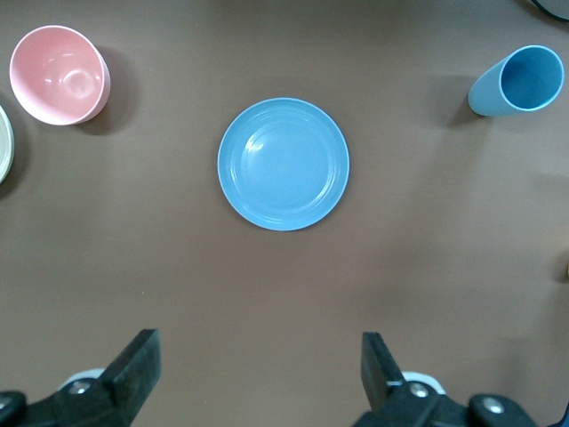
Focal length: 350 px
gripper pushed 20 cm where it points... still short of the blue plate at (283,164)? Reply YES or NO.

YES

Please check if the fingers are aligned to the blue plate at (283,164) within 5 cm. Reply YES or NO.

NO

